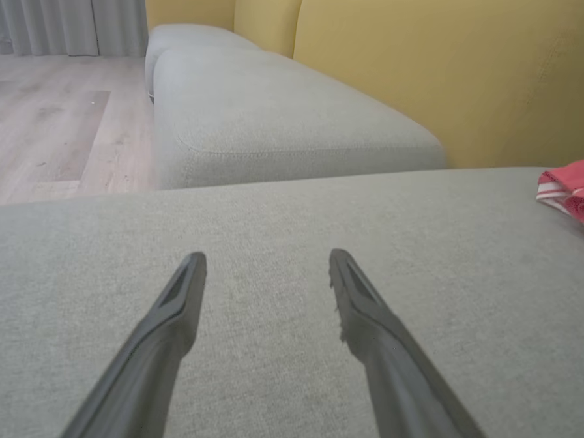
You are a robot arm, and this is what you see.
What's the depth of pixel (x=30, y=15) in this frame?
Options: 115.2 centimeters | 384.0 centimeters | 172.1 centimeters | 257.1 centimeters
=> 257.1 centimeters
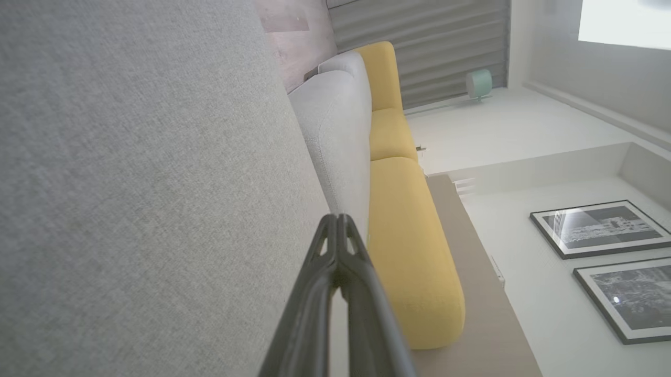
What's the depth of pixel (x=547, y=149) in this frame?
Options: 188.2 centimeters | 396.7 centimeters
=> 188.2 centimeters
